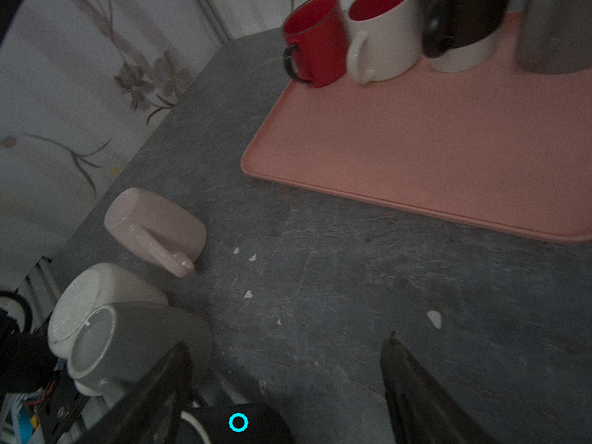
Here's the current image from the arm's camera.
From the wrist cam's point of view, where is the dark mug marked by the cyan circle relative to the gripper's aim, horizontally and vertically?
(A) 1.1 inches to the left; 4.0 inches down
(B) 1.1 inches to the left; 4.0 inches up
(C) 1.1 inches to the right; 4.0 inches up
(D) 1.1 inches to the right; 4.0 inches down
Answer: (A)
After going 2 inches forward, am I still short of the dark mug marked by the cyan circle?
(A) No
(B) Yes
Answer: (A)
